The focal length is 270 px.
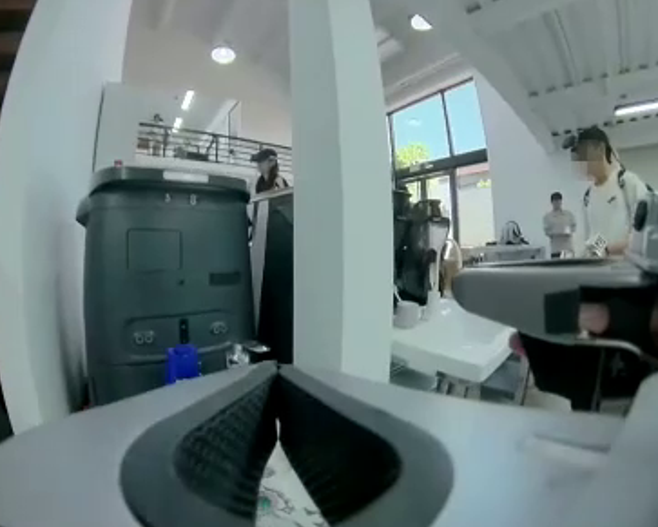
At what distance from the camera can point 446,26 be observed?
1.674 meters

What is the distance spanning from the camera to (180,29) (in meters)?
3.629

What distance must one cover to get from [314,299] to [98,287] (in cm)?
62.6

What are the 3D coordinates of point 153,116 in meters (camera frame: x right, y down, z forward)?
(-3.303, -2.822, 4.071)

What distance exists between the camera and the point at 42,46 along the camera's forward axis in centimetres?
31.8

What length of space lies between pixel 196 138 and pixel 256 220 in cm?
486.7

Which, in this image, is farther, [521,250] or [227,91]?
[227,91]

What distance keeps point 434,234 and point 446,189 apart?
4273mm

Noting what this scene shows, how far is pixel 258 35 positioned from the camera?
4.240 meters

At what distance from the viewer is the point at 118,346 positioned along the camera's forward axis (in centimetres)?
61.9

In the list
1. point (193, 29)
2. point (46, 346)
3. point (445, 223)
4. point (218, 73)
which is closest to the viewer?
point (46, 346)

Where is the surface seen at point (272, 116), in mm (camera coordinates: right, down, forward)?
(-1205, -3404, 5678)

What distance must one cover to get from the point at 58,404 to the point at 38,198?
642 millimetres

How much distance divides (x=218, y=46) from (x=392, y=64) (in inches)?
148.36

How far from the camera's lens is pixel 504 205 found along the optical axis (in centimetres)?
490.1

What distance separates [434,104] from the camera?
5533 mm

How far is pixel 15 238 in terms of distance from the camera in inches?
14.48

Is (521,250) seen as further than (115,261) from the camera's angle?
Yes

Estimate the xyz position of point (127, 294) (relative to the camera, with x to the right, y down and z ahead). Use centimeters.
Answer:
(-54.6, 10.1, 62.8)

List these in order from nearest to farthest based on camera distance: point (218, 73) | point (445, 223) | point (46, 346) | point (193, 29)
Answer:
point (46, 346) → point (445, 223) → point (193, 29) → point (218, 73)

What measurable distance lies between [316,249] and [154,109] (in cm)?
546.6

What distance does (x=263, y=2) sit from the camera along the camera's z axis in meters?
3.553
